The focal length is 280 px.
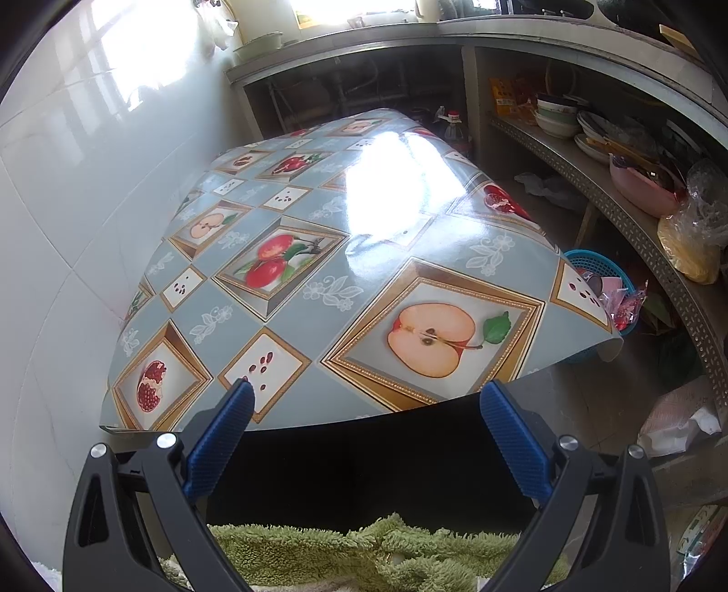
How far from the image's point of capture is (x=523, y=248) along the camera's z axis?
23.5 cm

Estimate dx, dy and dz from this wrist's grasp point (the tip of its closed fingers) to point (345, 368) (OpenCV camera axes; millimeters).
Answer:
(-14, 12, 79)

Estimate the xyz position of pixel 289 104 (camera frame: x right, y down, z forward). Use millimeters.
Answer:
(-448, -1216, 1324)

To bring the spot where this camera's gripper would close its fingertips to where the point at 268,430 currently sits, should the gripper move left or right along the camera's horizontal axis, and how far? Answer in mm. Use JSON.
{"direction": "left", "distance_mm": 72}

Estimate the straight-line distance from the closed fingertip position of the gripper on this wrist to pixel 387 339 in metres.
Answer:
0.090

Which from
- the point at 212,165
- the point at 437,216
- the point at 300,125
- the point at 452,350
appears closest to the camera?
the point at 452,350

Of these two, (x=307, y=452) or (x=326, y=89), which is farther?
(x=326, y=89)

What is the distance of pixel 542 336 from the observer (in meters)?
0.183

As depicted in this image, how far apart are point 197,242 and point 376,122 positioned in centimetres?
48.3

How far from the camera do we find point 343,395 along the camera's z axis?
196 millimetres

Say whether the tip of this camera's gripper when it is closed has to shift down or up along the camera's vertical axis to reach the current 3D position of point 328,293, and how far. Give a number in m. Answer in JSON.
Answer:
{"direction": "up", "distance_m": 0.047}

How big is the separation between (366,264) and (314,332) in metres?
0.085

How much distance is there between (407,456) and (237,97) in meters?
1.399

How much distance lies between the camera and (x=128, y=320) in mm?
308

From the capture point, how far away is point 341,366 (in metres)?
0.211

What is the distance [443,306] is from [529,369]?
8.7 cm

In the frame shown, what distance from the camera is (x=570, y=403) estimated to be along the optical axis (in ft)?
1.746

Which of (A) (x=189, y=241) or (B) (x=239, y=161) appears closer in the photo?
(A) (x=189, y=241)

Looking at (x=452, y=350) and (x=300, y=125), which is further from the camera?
(x=300, y=125)

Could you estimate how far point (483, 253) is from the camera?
0.247m

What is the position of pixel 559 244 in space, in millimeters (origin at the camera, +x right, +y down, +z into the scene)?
(718, -230, 827)

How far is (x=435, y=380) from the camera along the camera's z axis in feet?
0.623

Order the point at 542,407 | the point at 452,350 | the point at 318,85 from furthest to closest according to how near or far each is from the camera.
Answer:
1. the point at 318,85
2. the point at 542,407
3. the point at 452,350

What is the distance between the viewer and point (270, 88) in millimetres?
1166

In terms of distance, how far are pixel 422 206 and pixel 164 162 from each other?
61.7cm

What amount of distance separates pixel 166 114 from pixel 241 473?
2.648 ft

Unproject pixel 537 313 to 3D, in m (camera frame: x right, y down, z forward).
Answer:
(0.140, 0.006, 0.194)
